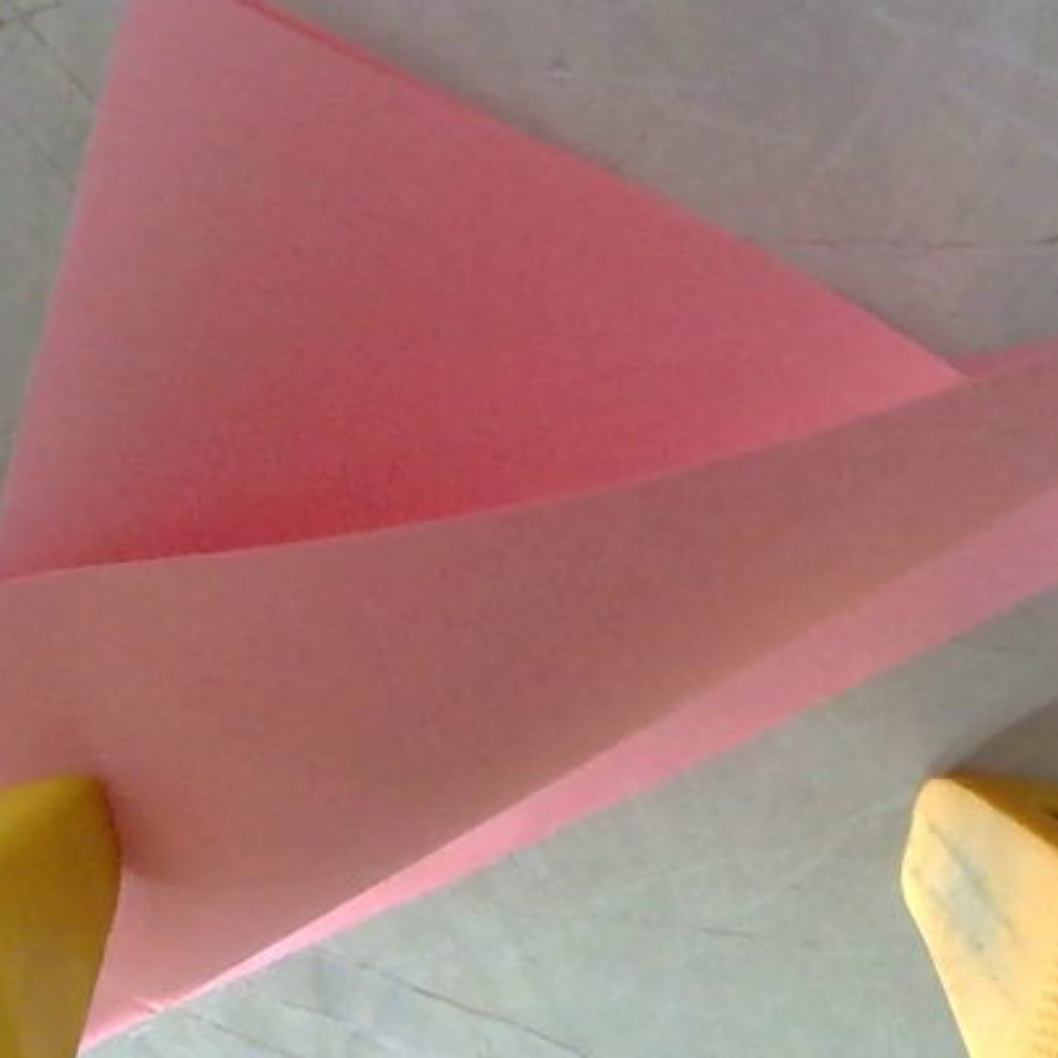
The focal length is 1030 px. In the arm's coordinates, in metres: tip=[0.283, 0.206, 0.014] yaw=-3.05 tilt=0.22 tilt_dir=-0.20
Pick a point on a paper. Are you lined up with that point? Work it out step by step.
Paper: at (452, 491)
Spot straight below the gripper: (521, 813)
Error right in the image ≈ -0.006 m
Error up in the image ≈ 0.032 m
Image right, in the arm's axes = (cos(yaw), sin(yaw)) = (cos(-3.05), sin(-3.05)) = (-0.996, -0.091)
Image up, in the arm's axes = (-sin(yaw), cos(yaw)) = (0.091, -0.996)
Move = error right × image right + error up × image up = -0.006 × (-0.996, -0.091) + 0.032 × (0.091, -0.996) = (0.009, -0.031) m
Target = tip + move = (0.283, 0.206) + (0.009, -0.031) = (0.292, 0.175) m
Distance to move = √(0.009² + (-0.031)²) = 0.032 m
Lined up (within 0.02 m)? 0.032 ≥ 0.02, so no
